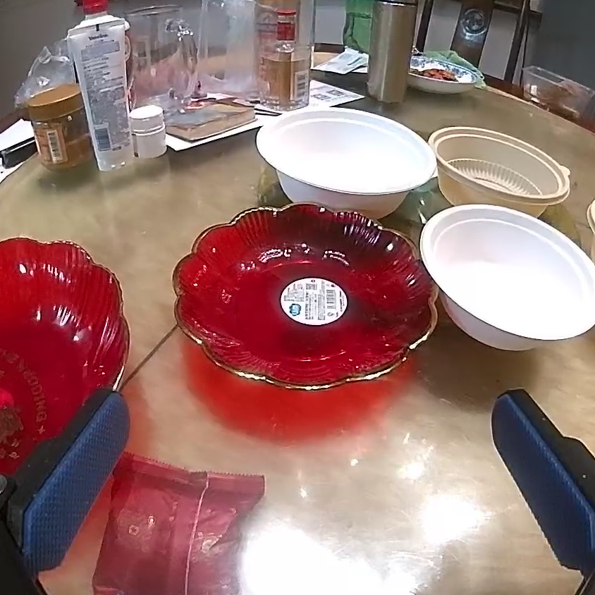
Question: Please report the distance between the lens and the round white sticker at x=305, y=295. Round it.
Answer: 29 centimetres.

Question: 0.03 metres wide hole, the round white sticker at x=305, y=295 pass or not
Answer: No.

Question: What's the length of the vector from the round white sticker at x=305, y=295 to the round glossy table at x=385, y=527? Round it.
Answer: 15 centimetres.

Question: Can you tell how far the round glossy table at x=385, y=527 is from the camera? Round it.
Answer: 20 centimetres.

